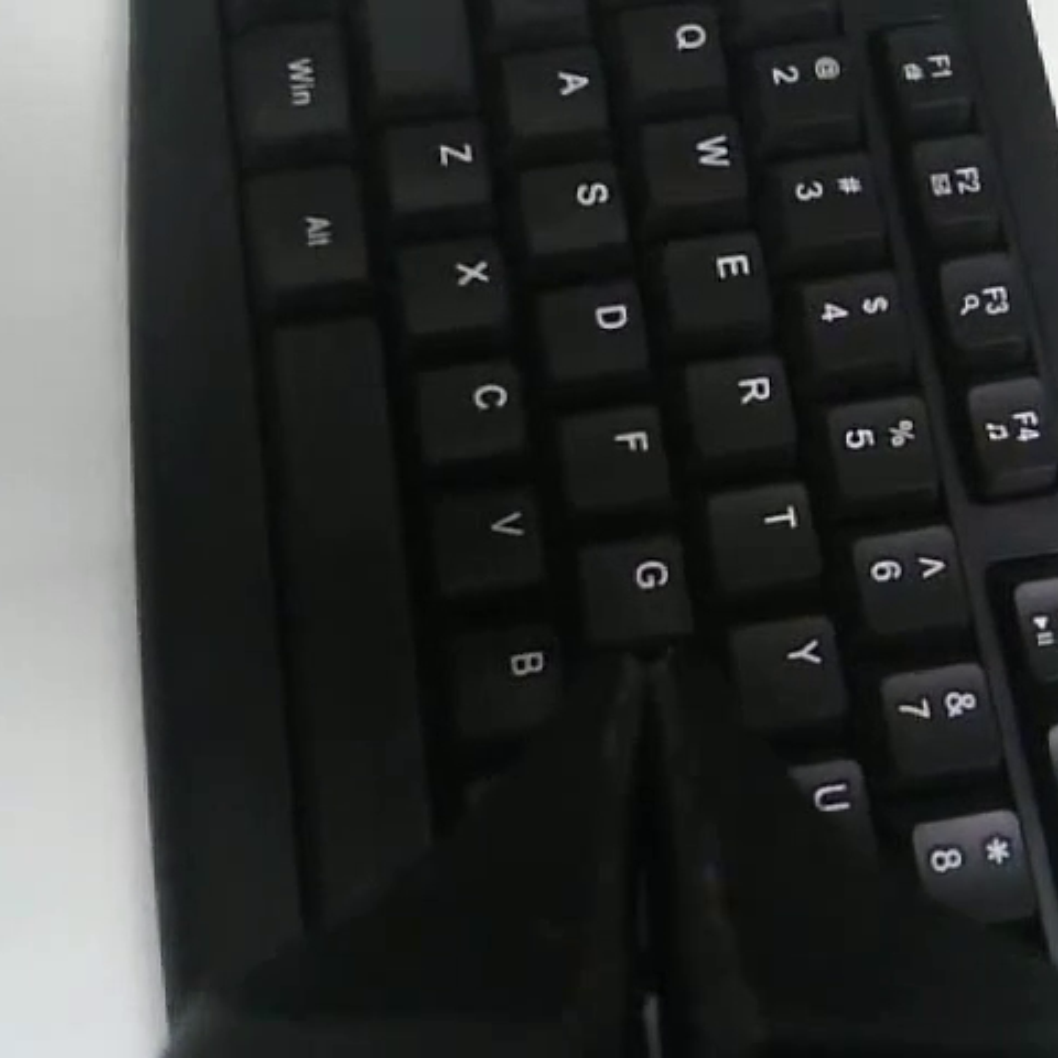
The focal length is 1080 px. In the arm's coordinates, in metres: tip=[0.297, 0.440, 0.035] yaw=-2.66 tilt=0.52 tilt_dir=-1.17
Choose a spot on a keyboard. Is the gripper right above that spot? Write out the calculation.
Keyboard: at (591, 329)
Spot straight below the gripper: (629, 768)
Error right in the picture ~ -0.007 m
Error up in the picture ~ 0.061 m
Picture right, in the arm's axes = (cos(yaw), sin(yaw)) = (cos(-2.66), sin(-2.66)) = (-0.886, -0.463)
Picture up, in the arm's axes = (-sin(yaw), cos(yaw)) = (0.463, -0.886)
Move = error right * picture right + error up * picture up = -0.007 * (-0.886, -0.463) + 0.061 * (0.463, -0.886) = (0.034, -0.051) m
New position = tip + move = (0.297, 0.440) + (0.034, -0.051) = (0.331, 0.389) m
Length of the move = sqrt(0.034**2 + (-0.051)**2) = 0.061 m
Lined up (within 0.02 m)? 0.061 >= 0.02, so no
